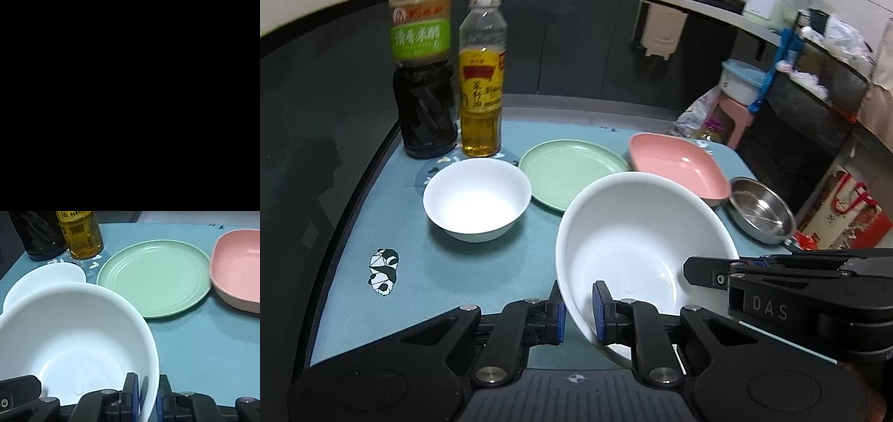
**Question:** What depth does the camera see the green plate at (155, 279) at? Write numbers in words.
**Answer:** thirty-four centimetres

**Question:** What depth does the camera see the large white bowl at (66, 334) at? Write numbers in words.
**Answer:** seventeen centimetres

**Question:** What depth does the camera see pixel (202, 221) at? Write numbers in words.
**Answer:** one hundred thirty-five centimetres

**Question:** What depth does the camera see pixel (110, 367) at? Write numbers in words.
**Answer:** sixteen centimetres

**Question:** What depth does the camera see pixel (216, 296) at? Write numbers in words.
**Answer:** thirty-one centimetres

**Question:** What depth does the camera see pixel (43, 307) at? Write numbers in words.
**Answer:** fifteen centimetres

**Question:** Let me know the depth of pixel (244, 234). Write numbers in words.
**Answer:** thirty-three centimetres

